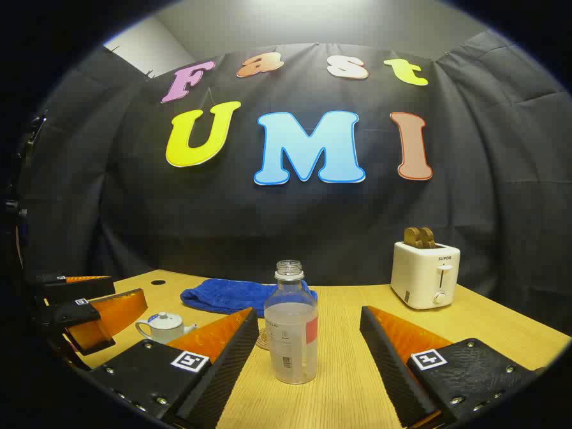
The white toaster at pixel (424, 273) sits 33.7 cm from the camera.
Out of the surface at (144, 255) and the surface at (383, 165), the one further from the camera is the surface at (144, 255).
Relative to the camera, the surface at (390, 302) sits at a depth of 42.0 cm.
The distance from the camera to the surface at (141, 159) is 82.2 cm.
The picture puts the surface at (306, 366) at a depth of 17.4 cm.
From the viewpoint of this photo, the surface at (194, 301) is 45.3 cm away.
